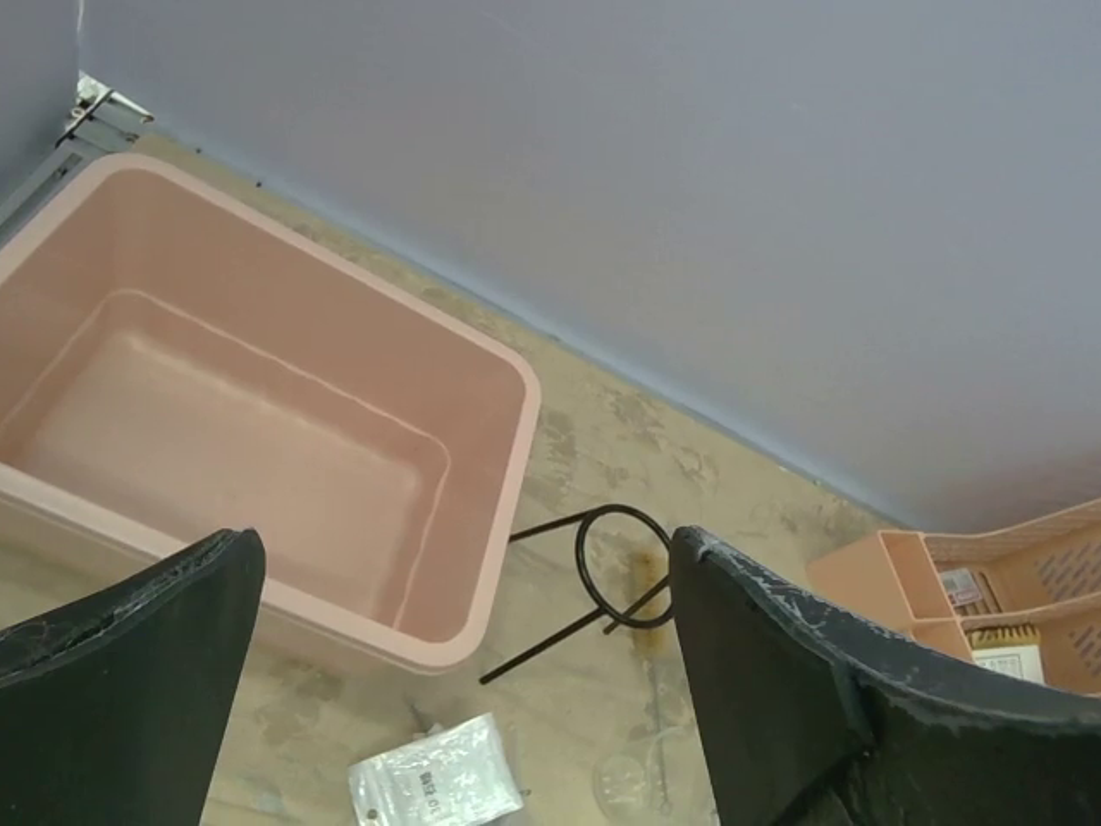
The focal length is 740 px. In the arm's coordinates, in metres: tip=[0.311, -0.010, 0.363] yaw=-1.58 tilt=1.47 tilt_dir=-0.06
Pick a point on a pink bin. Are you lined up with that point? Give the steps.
Pink bin: pixel (172, 382)
Spot straight below the gripper: (193, 798)
Error right in the picture ≈ -0.074 m
Error up in the picture ≈ 0.254 m
Picture right, in the arm's axes = (cos(yaw), sin(yaw)) = (cos(-1.58), sin(-1.58)) = (-0.009, -1.000)
Picture up, in the arm's axes = (-sin(yaw), cos(yaw)) = (1.000, -0.009)
Move = error right × picture right + error up × picture up = -0.074 × (-0.009, -1.000) + 0.254 × (1.000, -0.009) = (0.255, 0.072) m
Goal = tip + move = (0.311, -0.010) + (0.255, 0.072) = (0.566, 0.062) m
Length of the move = √(0.255² + 0.072²) = 0.265 m
Lined up (within 0.02 m)? 0.265 ≥ 0.02, so no
